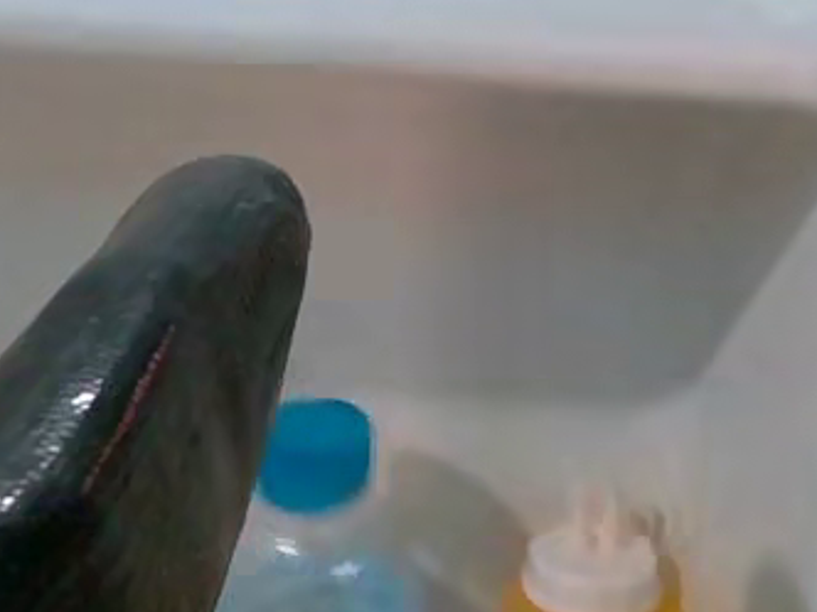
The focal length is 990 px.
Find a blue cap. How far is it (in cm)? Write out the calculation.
Pixel: (318, 446)
Opposite edges: (316, 399), (316, 512)
Size in the image = 512 - 399 = 113 px
True size ≈ 2.6 cm
Distance = focal length × true size / size in the image = 990 × 2.6 / 113 = 22.8 cm
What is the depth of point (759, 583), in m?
0.23
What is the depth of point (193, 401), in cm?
6.8
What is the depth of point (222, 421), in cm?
7.3
